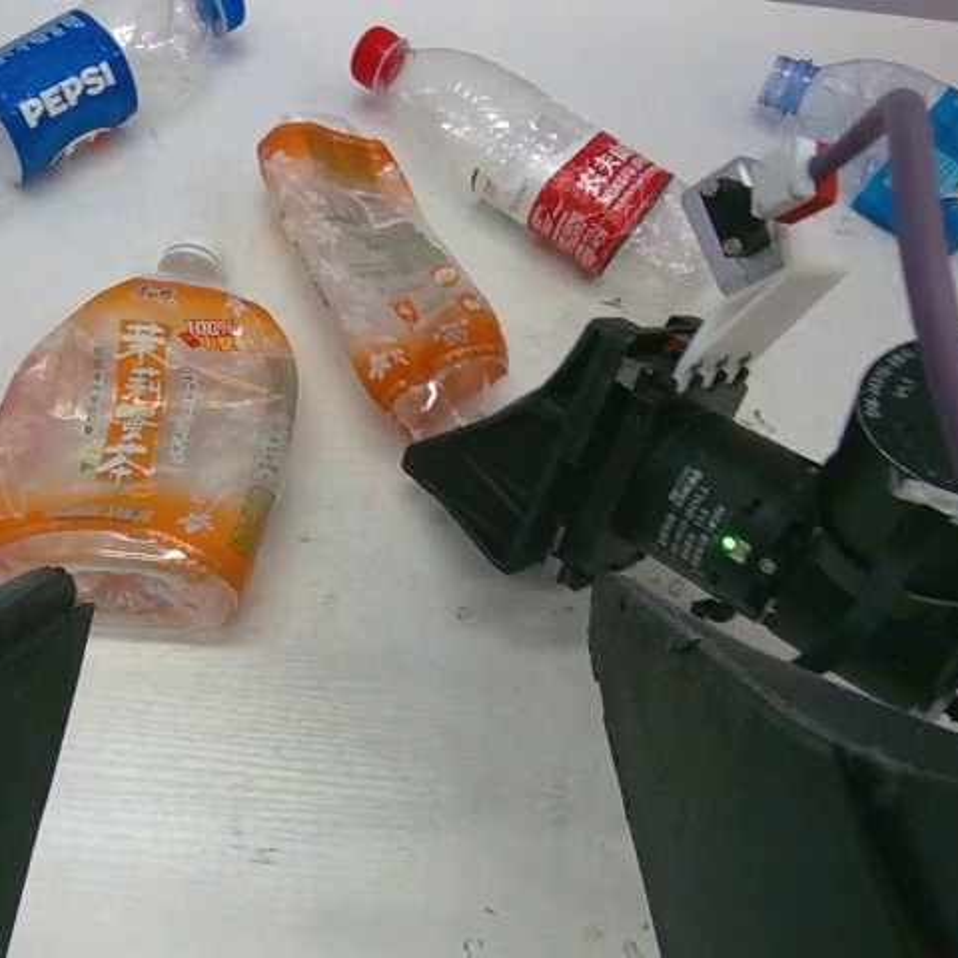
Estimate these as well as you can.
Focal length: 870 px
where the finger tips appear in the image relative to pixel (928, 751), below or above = above
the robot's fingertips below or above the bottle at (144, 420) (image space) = below
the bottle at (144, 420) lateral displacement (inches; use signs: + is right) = -3.3
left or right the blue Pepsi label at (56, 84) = left
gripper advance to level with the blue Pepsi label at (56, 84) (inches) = 13.5
